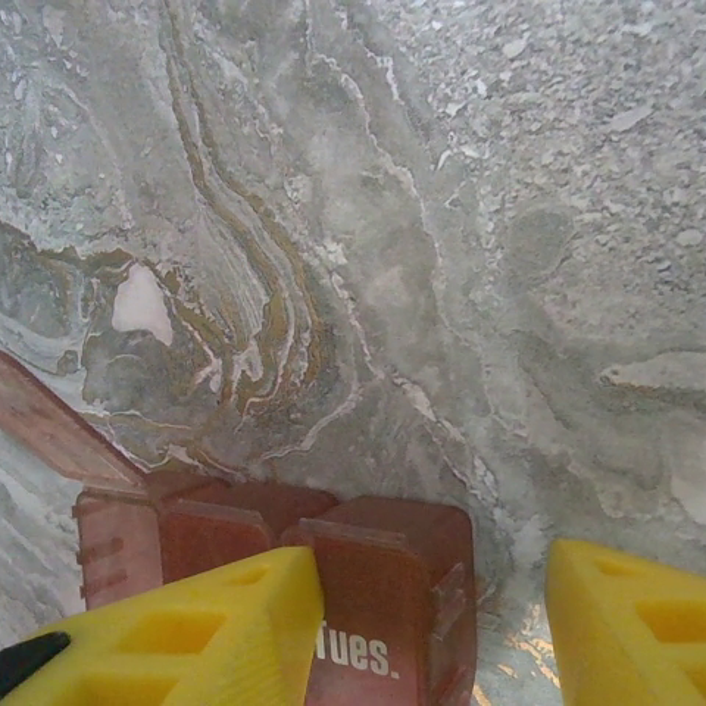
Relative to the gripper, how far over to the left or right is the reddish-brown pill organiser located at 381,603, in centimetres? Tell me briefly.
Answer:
Maybe 0.8 centimetres left.
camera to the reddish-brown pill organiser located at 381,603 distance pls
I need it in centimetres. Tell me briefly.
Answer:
Depth: 8.9 centimetres.
